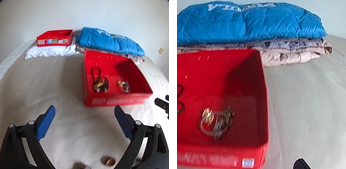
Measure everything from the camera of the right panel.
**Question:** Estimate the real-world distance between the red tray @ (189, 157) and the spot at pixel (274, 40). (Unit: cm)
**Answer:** 35.8 centimeters

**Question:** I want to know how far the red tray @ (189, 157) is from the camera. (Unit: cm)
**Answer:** 16.5 centimeters

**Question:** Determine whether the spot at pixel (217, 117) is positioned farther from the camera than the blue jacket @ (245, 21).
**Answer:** Nope

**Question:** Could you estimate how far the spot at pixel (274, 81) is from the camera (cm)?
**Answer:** 35.3 centimeters

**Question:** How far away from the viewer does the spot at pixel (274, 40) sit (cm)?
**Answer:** 42.4 centimeters

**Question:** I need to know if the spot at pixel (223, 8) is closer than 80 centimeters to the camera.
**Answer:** Yep

